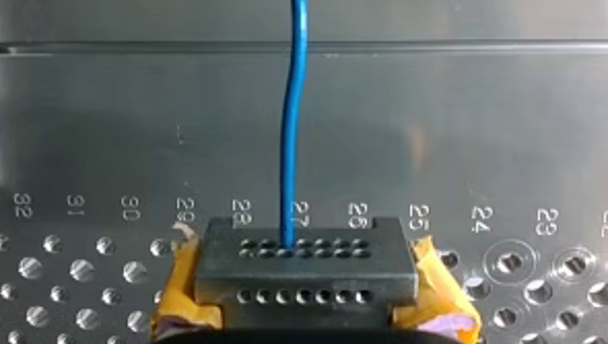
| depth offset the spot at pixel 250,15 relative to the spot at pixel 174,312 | 7.6 centimeters |
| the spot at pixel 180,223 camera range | 21.6 centimeters |
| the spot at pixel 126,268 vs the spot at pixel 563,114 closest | the spot at pixel 563,114 |
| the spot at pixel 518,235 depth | 20.4 centimeters |
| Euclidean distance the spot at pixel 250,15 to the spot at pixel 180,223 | 7.6 centimeters |
